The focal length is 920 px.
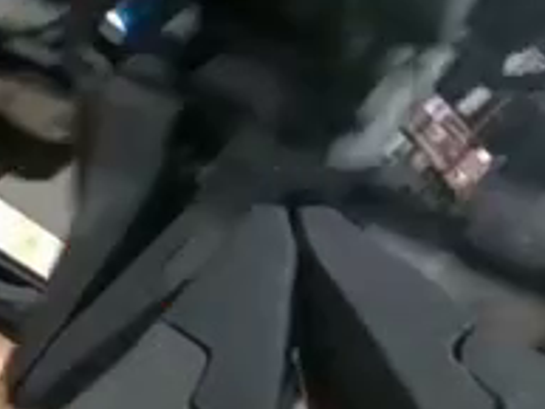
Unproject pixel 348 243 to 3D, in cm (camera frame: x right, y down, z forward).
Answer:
(0.7, 0.4, 9.5)

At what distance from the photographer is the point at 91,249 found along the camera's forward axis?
0.655ft

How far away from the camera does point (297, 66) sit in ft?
0.748

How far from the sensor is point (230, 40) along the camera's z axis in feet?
0.761

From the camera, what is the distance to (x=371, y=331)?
0.252ft

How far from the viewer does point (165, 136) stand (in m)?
0.217

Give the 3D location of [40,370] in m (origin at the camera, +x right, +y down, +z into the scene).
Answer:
(-0.046, 0.032, 0.181)

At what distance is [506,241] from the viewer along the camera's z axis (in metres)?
0.210

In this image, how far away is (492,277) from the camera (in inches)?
8.41

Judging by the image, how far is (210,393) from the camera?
2.57 inches

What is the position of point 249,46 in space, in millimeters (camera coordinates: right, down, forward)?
(-6, -41, 231)

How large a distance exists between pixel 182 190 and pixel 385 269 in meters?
0.139

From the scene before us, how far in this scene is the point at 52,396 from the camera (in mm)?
180
